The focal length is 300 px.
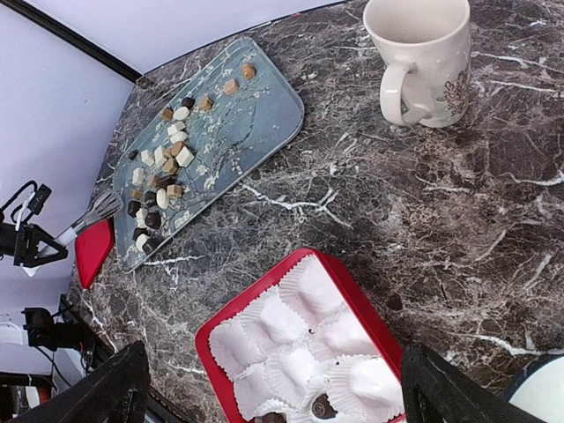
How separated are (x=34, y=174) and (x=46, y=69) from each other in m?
0.304

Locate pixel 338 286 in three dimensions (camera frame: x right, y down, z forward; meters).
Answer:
(0.056, 0.064, 0.249)

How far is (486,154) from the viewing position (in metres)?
0.254

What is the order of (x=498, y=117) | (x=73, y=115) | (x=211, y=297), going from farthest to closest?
(x=73, y=115)
(x=211, y=297)
(x=498, y=117)

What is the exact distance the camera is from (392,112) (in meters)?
0.217

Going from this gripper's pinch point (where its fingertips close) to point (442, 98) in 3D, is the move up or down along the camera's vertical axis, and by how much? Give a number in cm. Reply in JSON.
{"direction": "up", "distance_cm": 15.7}

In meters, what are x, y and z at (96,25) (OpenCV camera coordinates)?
(-0.488, -0.514, 0.623)

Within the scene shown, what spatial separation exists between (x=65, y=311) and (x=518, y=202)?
97.8cm

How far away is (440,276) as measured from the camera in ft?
0.831

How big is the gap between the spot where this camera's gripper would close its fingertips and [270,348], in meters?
0.243

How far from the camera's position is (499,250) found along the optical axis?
0.742 ft

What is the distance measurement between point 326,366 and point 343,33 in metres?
0.458

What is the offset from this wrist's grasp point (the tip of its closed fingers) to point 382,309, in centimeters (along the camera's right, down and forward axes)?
(10.7, 4.5, 18.2)

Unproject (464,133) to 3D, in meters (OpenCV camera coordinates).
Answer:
(0.206, -0.084, 0.273)

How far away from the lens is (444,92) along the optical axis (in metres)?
0.228

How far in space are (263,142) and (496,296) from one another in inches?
13.70

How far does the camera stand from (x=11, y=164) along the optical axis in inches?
23.08

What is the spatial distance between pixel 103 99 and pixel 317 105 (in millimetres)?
738

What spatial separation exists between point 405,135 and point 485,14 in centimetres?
23.3

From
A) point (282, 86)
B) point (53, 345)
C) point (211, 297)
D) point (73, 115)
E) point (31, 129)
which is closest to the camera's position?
point (211, 297)

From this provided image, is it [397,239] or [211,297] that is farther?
[211,297]

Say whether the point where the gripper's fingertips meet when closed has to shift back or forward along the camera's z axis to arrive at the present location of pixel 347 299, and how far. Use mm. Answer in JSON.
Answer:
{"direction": "forward", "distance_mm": 149}

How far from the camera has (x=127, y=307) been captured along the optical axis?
507 millimetres

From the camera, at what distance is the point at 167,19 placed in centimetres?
59.2

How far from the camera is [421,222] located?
0.278 metres

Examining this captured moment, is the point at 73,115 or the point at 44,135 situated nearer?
the point at 44,135

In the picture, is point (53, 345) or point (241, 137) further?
point (53, 345)
